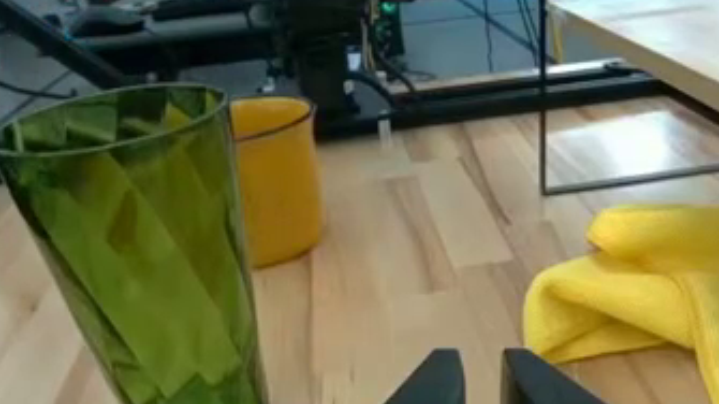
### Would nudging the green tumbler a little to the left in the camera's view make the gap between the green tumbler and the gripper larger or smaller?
Larger

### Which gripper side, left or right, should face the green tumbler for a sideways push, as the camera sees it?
Left

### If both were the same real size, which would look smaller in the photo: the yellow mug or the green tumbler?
The yellow mug

